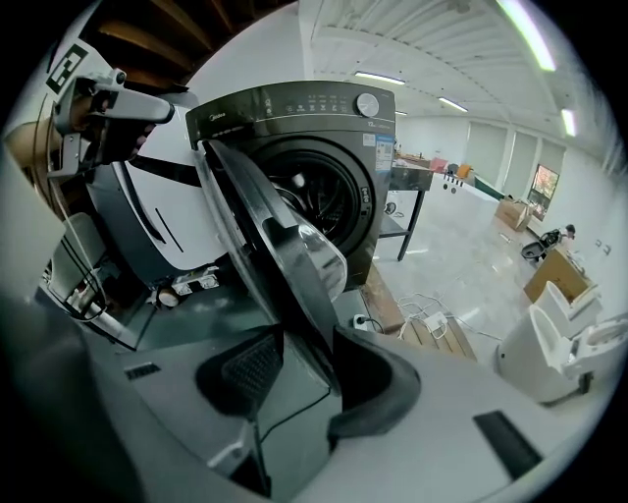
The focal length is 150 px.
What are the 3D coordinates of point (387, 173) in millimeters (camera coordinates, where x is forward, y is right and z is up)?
(402, 238, 257)

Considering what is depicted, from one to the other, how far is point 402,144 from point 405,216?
410.4cm

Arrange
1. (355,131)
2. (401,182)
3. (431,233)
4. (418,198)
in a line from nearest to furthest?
(355,131) → (401,182) → (418,198) → (431,233)

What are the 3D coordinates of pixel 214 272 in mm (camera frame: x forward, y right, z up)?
(748, -549, -101)

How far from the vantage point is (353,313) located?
0.68 m

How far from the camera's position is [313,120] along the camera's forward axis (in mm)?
290

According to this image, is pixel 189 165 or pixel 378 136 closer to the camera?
pixel 378 136

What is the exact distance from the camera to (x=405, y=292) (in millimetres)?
1068

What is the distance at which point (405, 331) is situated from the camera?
0.66 metres

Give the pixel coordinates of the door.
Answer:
[266, 236]

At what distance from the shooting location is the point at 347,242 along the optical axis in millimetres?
561

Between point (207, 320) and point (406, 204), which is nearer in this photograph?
point (207, 320)

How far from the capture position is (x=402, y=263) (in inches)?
51.52

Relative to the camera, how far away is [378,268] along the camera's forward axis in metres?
1.28

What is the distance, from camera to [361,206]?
1.554ft

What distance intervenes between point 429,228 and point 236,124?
7.772ft

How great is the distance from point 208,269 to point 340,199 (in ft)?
2.58

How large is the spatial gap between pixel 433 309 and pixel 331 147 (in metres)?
1.27
